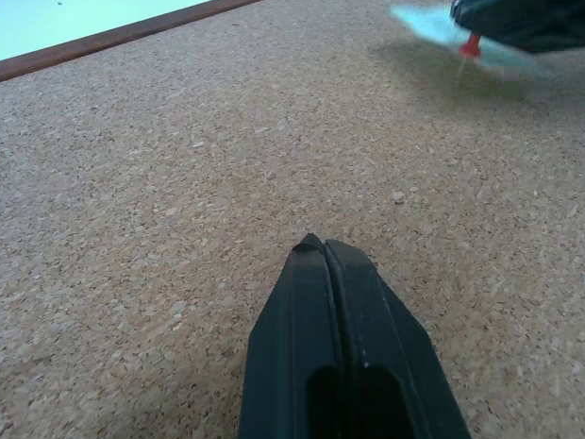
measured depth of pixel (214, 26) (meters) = 0.223
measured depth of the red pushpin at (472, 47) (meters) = 0.135
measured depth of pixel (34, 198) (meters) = 0.124
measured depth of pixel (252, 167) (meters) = 0.135
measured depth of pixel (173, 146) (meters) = 0.143
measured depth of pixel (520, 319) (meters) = 0.097
